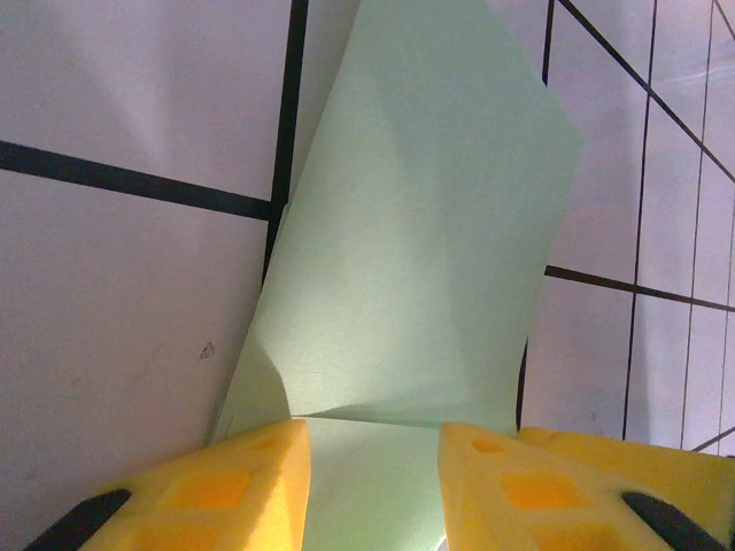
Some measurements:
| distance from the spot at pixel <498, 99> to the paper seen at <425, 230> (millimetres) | 54 |
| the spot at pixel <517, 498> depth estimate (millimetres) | 73 |
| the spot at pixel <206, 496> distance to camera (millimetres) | 71 |
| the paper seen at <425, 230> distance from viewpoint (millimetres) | 121 |
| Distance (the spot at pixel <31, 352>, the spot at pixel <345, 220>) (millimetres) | 63 |
